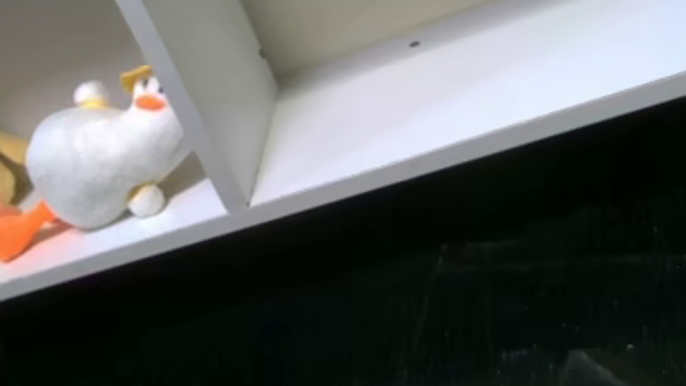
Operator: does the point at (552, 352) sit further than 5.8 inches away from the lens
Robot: Yes
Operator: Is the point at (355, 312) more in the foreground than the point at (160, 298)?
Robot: Yes
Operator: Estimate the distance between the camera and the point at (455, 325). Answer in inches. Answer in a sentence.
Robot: I'd say 13.1 inches.
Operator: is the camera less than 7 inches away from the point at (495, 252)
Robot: No
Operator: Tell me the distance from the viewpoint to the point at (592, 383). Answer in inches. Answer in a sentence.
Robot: It's roughly 3.7 inches from the lens.
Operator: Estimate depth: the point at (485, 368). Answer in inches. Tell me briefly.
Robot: Close to 11.9 inches.
